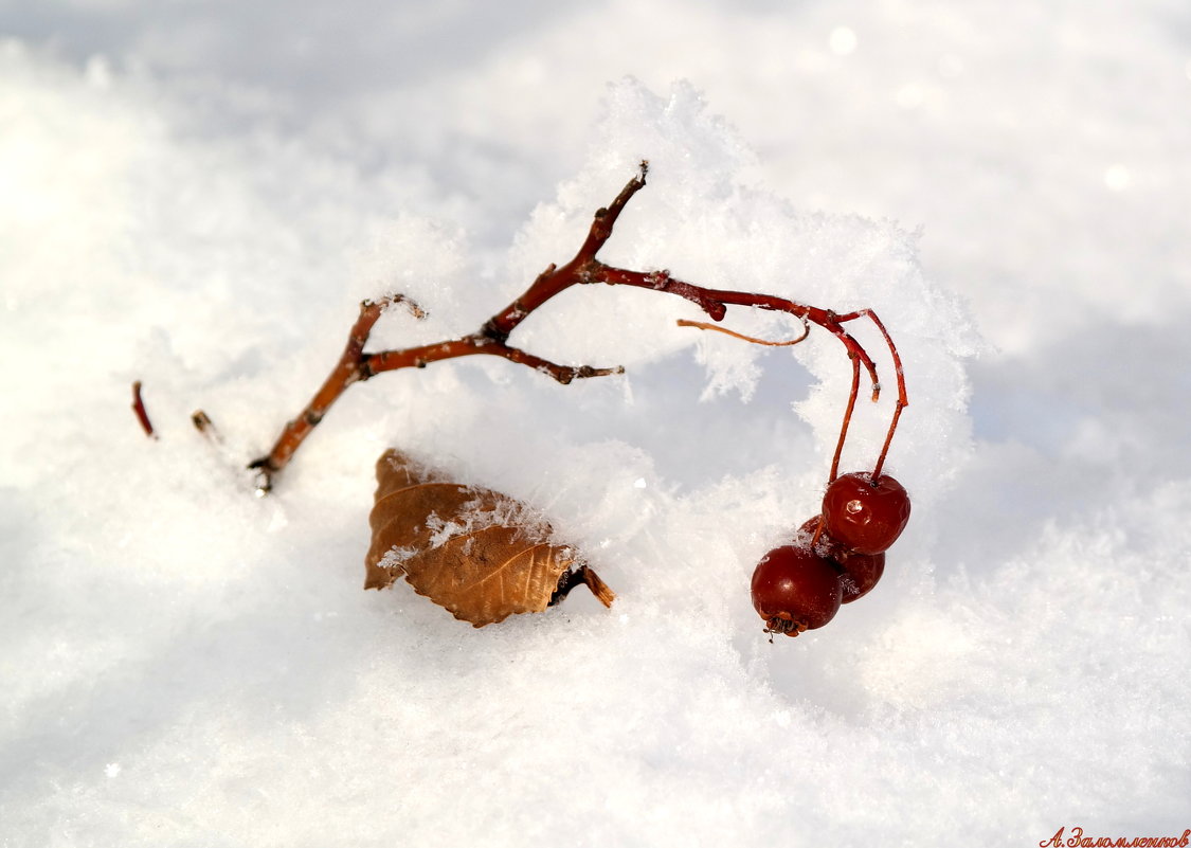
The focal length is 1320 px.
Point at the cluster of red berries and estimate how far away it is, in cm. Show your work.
Pixel: (831, 554)
Opposite edges: (764, 629), (897, 482)
Apparent size = √((897 − 764)² + (629 − 482)²) = 198 px
True size ≈ 2.3 cm
Depth = focal length × true size ÷ apparent size = 1320 × 2.3 ÷ 198 = 15.3 cm
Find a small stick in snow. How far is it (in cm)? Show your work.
Pixel: (559, 372)
Opposite edges: (249, 467), (868, 310)
Apparent size = √((868 − 249)² + (467 − 310)²) = 639 px
True size ≈ 7.8 cm
Depth = focal length × true size ÷ apparent size = 1320 × 7.8 ÷ 639 = 16.1 cm
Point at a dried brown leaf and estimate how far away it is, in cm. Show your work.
Pixel: (463, 545)
Opposite edges: (374, 505), (610, 602)
Apparent size = √((610 − 374)² + (602 − 505)²) = 255 px
True size ≈ 3.3 cm
Depth = focal length × true size ÷ apparent size = 1320 × 3.3 ÷ 255 = 17.1 cm
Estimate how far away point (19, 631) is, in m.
0.17
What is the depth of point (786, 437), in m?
0.21
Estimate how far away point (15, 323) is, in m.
0.21
